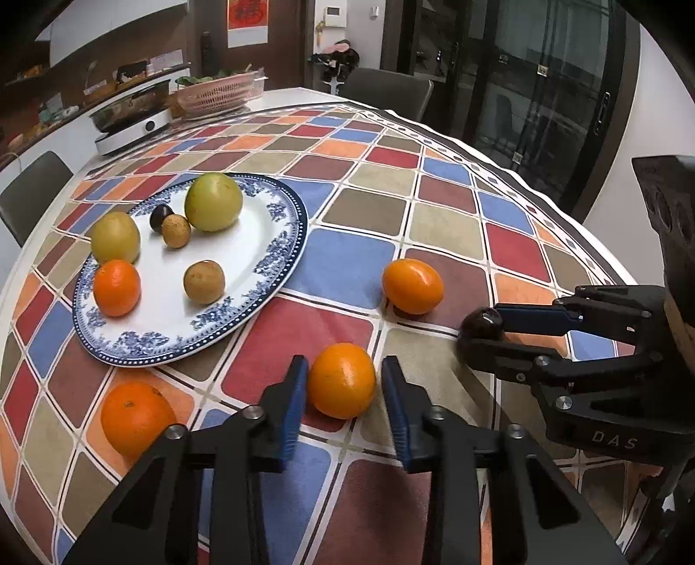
camera range to the surface at (314,290) ... 169 mm
distance from camera to the surface at (165,167) ... 310 mm
the surface at (552,216) camera range ... 278 mm
the surface at (499,277) camera depth ... 188 mm
